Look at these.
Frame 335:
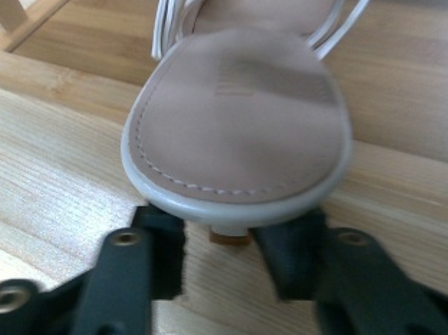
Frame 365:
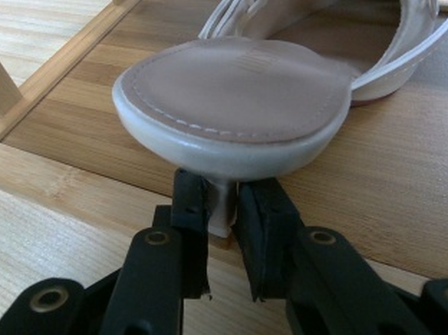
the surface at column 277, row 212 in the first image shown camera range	8 centimetres.
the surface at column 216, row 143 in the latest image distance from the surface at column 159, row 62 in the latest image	5 centimetres.
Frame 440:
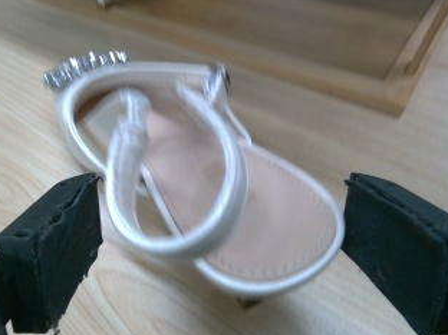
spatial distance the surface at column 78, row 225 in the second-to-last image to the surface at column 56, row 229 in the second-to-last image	1 centimetre.
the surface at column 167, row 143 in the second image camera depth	8 centimetres.
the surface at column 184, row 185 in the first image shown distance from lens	8 centimetres.
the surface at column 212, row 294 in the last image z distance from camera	15 centimetres.
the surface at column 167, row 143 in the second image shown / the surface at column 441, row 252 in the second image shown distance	11 centimetres.
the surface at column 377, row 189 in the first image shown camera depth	13 centimetres.
